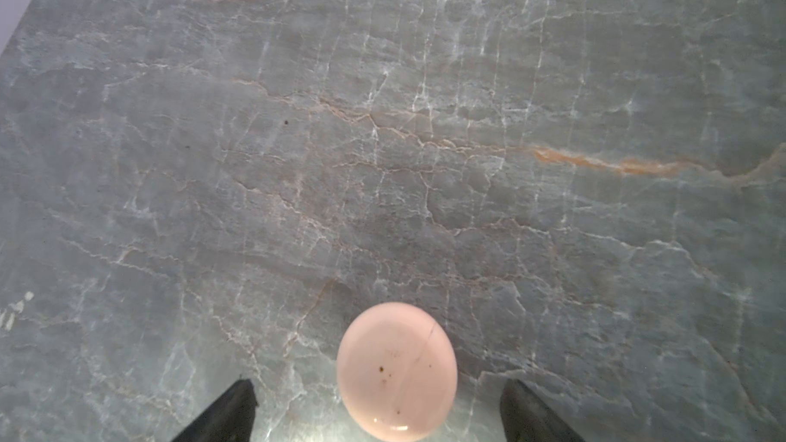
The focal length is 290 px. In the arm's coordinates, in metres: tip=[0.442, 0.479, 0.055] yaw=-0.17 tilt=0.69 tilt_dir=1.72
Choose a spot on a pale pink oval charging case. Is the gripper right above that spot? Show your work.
Pale pink oval charging case: at (396, 358)
Where the gripper would land: (386, 379)
Error right in the picture ≈ 0.005 m
Error up in the picture ≈ 0.008 m
Picture right, in the arm's axes = (cos(yaw), sin(yaw)) = (cos(-0.17), sin(-0.17)) = (0.986, -0.169)
Picture up, in the arm's axes = (-sin(yaw), cos(yaw)) = (0.169, 0.986)
Move = error right × picture right + error up × picture up = 0.005 × (0.986, -0.169) + 0.008 × (0.169, 0.986) = (0.006, 0.007) m
New position = tip + move = (0.442, 0.479) + (0.006, 0.007) = (0.448, 0.486) m
Length of the move = √(0.006² + 0.007²) = 0.009 m
Lined up (within 0.02 m)? 0.009 < 0.02, so yes
